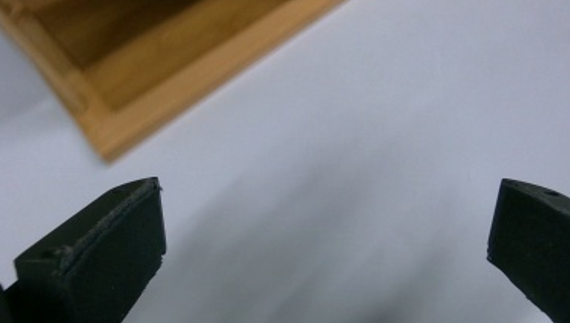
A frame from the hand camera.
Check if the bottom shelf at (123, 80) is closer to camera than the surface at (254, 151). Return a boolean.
false
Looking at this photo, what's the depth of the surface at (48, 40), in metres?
0.231
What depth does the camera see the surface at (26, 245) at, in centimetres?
16.3
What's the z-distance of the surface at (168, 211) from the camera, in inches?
6.5
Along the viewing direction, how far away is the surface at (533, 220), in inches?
2.6
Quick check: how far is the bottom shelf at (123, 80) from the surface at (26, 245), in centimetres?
10.4
